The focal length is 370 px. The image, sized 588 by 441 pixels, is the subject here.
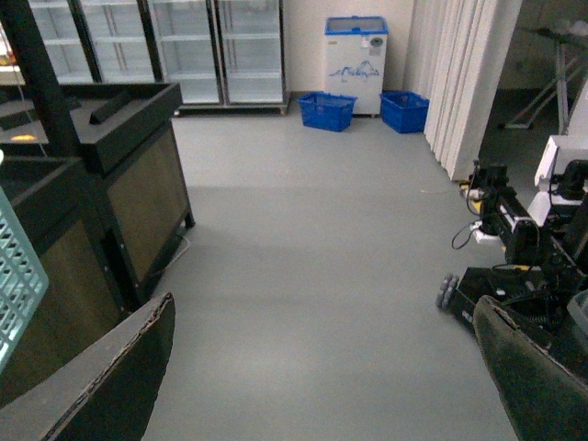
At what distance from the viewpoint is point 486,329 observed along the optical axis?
0.095 m

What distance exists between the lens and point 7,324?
373 millimetres

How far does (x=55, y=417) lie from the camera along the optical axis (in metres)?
0.059

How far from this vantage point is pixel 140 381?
0.266ft

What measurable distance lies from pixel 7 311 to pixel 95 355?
0.398 metres

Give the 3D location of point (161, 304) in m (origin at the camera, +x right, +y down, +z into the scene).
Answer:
(-0.033, 0.020, 0.090)

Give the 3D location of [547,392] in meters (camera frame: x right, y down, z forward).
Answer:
(0.052, 0.035, 0.075)

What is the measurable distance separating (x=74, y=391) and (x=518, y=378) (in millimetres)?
92

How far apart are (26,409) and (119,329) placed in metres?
0.022

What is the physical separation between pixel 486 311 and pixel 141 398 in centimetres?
8.8

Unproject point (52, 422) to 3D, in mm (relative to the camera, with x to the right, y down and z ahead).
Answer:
(-39, 32, 58)

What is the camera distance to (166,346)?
0.307ft

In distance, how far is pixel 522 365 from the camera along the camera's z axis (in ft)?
0.267

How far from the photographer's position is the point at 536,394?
78mm

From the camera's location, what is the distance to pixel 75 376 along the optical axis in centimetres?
6.8

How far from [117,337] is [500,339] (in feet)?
0.292

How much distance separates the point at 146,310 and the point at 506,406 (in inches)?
3.55

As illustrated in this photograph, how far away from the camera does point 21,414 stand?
0.060 m
